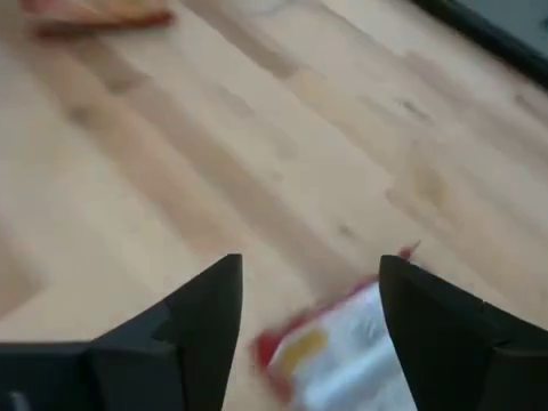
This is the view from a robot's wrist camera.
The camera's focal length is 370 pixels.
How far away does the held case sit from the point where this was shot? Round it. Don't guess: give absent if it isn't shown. absent
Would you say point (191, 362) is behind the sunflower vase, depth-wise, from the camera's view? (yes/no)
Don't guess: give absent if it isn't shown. absent
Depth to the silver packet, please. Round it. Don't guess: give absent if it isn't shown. From where the picture was taken, the silver packet is about 21 centimetres away.
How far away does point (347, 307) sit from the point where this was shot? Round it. Measured from the camera, point (347, 307) is 22 centimetres away.
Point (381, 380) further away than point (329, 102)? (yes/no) no
